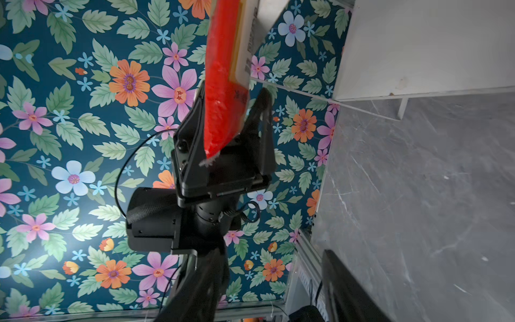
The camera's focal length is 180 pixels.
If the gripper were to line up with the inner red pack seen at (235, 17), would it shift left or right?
left
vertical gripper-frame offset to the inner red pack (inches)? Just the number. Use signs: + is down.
-4.2
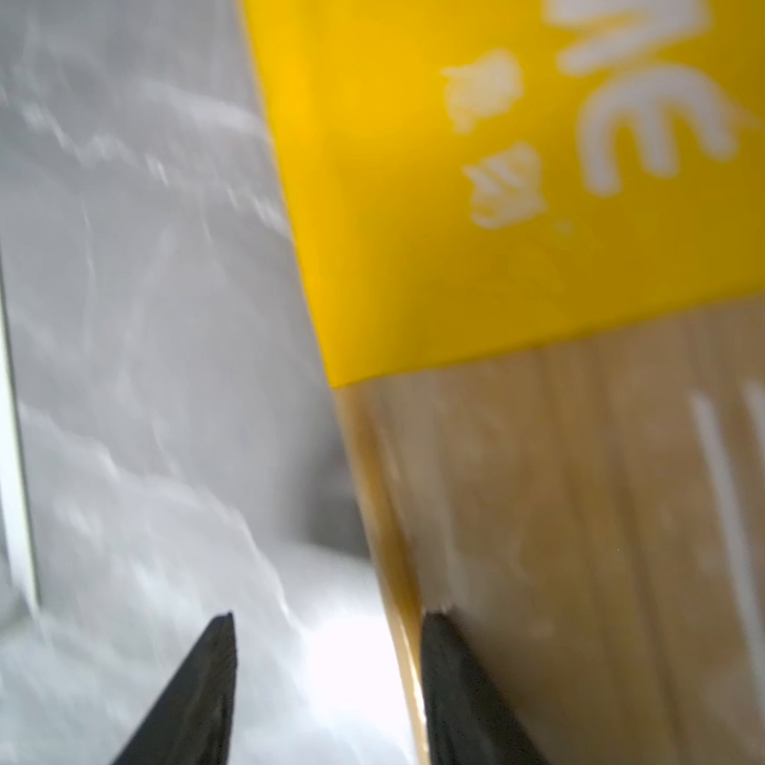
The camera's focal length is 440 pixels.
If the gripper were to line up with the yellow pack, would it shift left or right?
right
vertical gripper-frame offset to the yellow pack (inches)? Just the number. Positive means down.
-3.3
